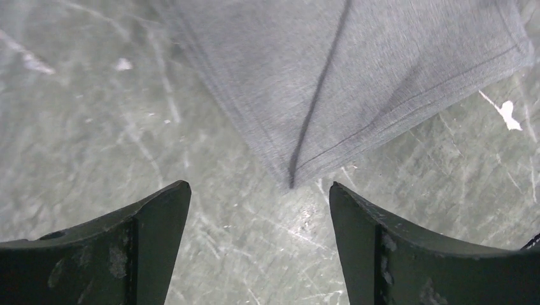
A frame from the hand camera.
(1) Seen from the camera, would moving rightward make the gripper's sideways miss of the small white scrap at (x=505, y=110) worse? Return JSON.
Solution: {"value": "no"}
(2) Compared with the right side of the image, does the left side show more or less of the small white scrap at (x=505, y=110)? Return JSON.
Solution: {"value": "less"}
